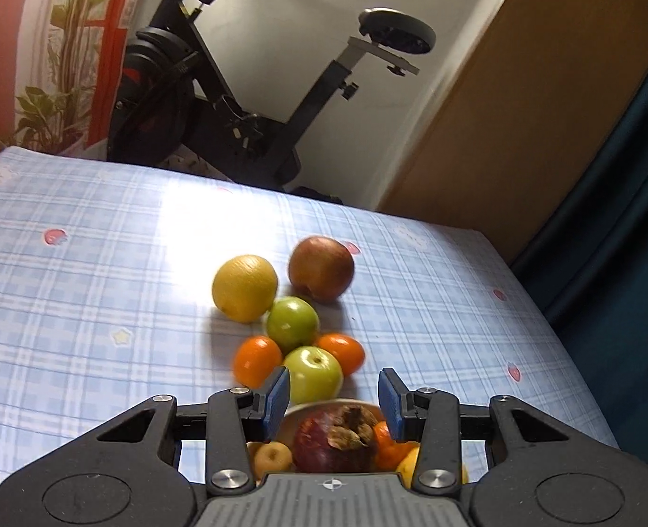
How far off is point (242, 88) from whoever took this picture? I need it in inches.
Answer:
47.8
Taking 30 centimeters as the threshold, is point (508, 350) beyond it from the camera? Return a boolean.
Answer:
True
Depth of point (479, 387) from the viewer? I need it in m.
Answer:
0.351
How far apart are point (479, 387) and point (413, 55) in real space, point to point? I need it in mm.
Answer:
919
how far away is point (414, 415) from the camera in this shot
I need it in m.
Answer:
0.095
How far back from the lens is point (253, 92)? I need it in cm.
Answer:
123.3
